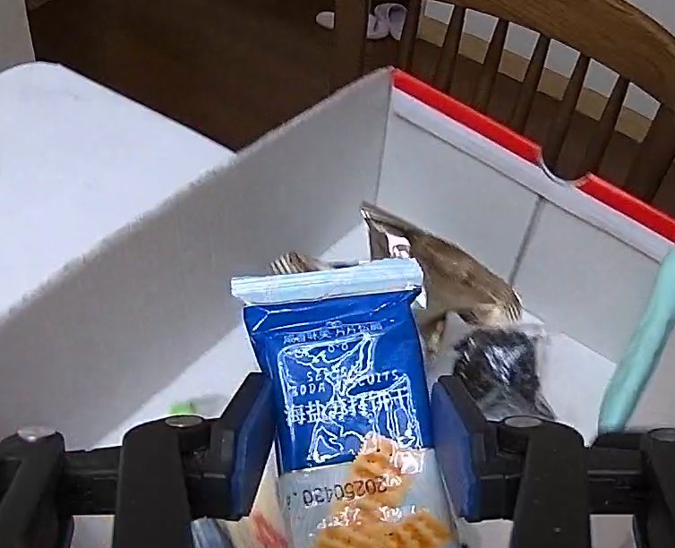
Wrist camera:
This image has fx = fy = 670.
Is point 163,38 farther from the camera than point 7,44, or is it the other way around?
Answer:
point 163,38
Is point 238,476 farther from the camera than point 372,240, or is it the other way around?
Answer:
point 372,240
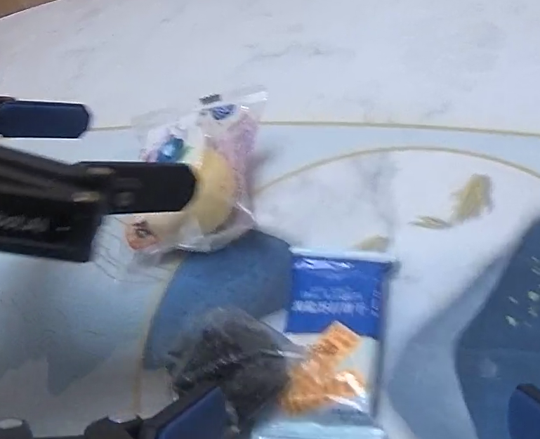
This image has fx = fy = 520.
Is point 127,45 farther from the camera than point 2,402, or is it the other way around?
Answer:
point 127,45
Is point 383,369 farther from the camera than point 163,104, or is it the other way around?
Answer:
point 163,104
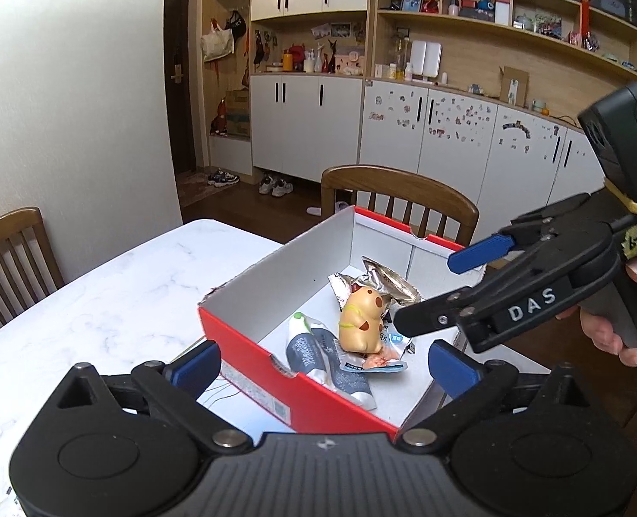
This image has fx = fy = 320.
Is point 250,75 farther from the camera than point 292,407, or is it the other way around?
Answer:
point 250,75
Is point 149,402 farther from the camera than point 405,288, or is it the other way around?
Answer:
point 405,288
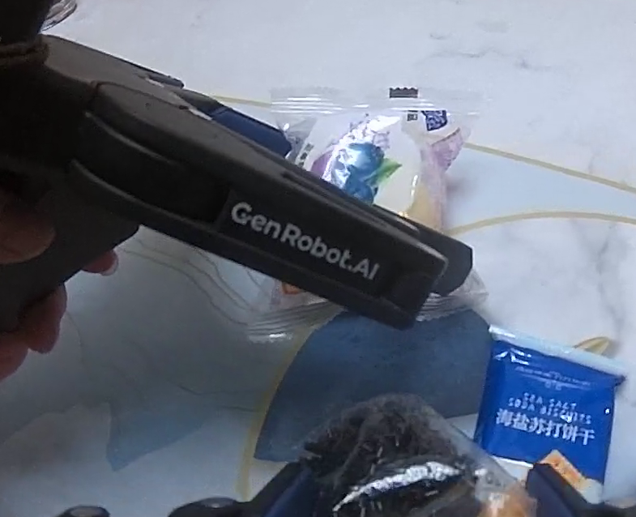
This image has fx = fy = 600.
Is point 13,315 farther from the camera than point 293,273, or is it the other way around?
Answer:
point 13,315
Is point 539,54 farther from the camera than point 19,506, or is it the other way around?
Answer:
point 539,54
